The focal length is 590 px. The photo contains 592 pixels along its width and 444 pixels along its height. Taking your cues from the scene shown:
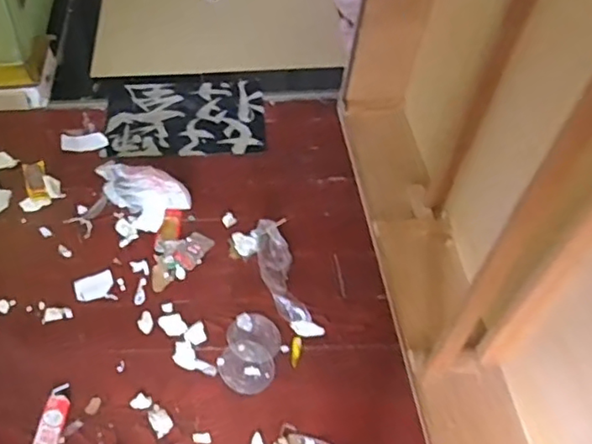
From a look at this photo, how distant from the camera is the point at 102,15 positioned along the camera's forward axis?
2.433 metres

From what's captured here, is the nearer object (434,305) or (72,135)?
(434,305)

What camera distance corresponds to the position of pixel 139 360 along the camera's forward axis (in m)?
1.466

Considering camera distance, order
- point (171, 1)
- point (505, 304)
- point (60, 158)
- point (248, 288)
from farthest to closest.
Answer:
1. point (171, 1)
2. point (60, 158)
3. point (248, 288)
4. point (505, 304)

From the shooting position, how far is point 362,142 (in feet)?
6.619

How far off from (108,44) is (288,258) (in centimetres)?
140.5

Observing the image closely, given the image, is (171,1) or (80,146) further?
(171,1)

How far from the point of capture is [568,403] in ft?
4.296

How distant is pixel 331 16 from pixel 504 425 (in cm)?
172.6

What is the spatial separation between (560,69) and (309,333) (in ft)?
2.673

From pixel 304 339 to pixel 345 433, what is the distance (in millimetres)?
246

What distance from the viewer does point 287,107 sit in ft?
7.062

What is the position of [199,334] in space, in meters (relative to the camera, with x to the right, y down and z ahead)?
(-0.257, 0.294, 1.531)

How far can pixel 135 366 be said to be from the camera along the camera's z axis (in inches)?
57.41

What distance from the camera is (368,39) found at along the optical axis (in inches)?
75.81

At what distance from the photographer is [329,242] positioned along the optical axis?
177.1cm

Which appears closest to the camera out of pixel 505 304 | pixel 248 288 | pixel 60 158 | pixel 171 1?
pixel 505 304

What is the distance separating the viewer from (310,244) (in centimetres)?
175.3

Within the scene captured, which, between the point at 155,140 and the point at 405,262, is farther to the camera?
the point at 155,140

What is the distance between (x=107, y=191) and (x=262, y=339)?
2.195 ft

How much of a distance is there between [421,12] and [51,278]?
1.339 meters

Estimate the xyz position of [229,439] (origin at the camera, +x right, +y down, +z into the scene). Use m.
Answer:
(-0.160, 0.504, 1.380)

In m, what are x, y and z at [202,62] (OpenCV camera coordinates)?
(-0.420, -0.711, 2.583)
